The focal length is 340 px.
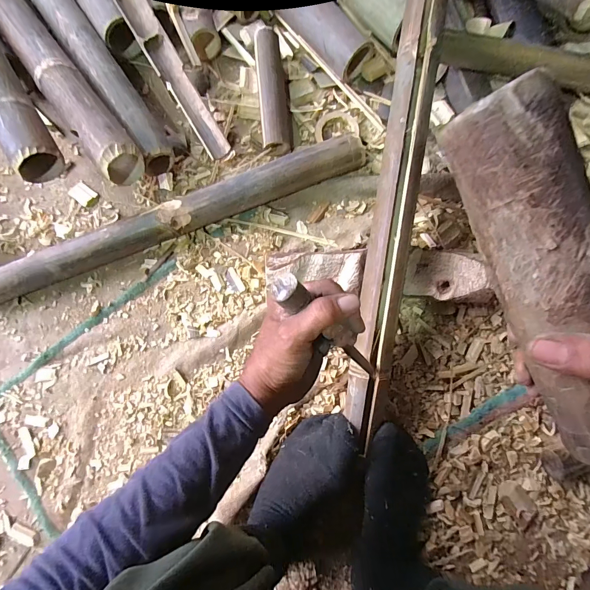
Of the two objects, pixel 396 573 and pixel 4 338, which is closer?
pixel 396 573

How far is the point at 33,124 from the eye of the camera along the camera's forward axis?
0.45m

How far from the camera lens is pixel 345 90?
0.57 meters

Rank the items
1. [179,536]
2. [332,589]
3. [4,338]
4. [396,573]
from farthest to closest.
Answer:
[4,338] → [332,589] → [396,573] → [179,536]

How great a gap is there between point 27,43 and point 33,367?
0.49 meters

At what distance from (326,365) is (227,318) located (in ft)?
0.56

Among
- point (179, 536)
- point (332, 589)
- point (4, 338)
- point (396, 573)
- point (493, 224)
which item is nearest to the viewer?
point (493, 224)

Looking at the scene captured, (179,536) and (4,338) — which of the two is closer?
(179,536)

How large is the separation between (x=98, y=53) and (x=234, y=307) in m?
0.46

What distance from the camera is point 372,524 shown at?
0.43 metres

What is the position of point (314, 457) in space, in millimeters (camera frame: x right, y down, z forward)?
(27, 220, 456)

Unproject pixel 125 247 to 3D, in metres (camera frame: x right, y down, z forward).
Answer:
(-0.258, -0.073, 0.514)

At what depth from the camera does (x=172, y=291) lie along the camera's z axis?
1.793 feet

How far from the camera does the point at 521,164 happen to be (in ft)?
0.63

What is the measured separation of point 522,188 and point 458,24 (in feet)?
1.76

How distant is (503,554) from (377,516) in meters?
0.21

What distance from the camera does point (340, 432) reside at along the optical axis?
0.45 metres

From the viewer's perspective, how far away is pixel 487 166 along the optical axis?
201 mm

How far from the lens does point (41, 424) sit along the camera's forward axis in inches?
20.23

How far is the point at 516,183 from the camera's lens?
19.7 centimetres

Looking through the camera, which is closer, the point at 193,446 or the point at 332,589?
the point at 193,446

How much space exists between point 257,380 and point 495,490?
16.86 inches

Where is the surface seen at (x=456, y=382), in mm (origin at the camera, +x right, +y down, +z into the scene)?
(245, 133, 510)
